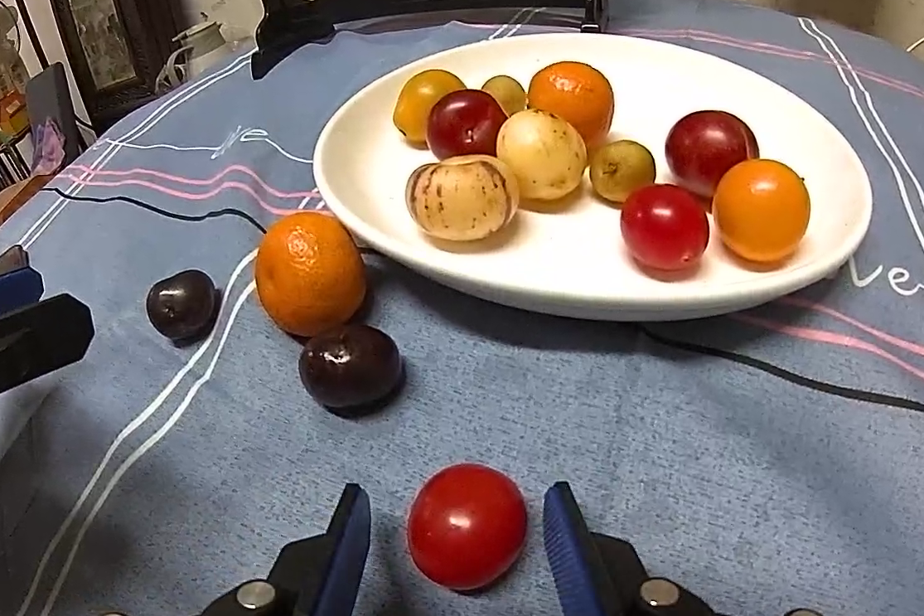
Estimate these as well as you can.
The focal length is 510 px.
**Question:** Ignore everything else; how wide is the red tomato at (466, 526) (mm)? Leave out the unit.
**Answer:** 28

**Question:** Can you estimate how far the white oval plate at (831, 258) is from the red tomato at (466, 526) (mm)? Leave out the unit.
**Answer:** 135

